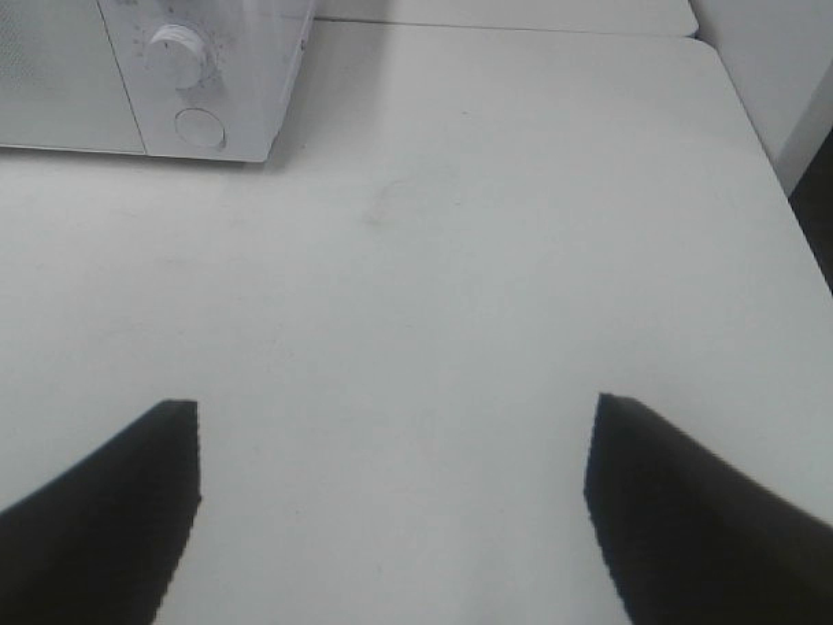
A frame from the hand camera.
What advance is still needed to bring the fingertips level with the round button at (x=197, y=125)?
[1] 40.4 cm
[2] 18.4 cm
1
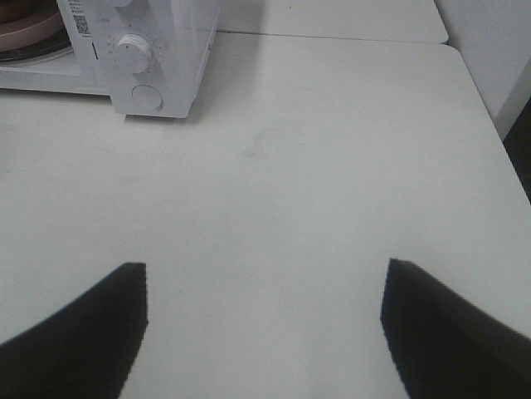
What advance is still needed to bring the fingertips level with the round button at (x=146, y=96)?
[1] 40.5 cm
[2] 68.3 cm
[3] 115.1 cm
1
